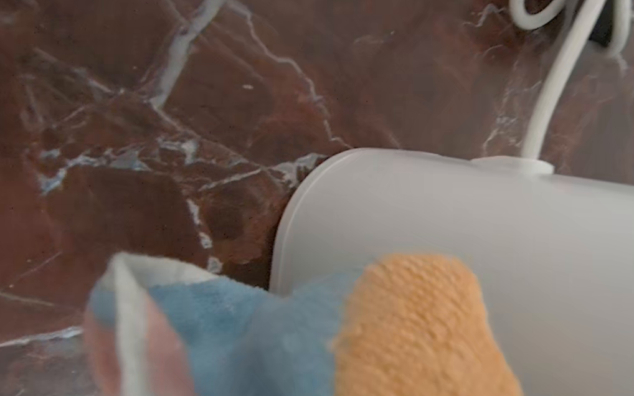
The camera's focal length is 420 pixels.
Q: Nearer to camera: the spot at x=51, y=149, or the spot at x=425, y=39?
A: the spot at x=51, y=149
Q: Which is the far one, the spot at x=216, y=206 or the spot at x=594, y=91?
A: the spot at x=594, y=91
Q: How much distance separates the camera from the spot at x=14, y=134?
A: about 13 centimetres
Q: If you stretched a string from the spot at x=15, y=37 straight to the spot at x=594, y=91, how long would it be?
A: about 31 centimetres
Q: From where this photo was taken, how far away is the spot at x=15, y=37?
A: about 13 centimetres
Q: Estimate the distance from the camera to the spot at x=6, y=113.
A: about 13 centimetres
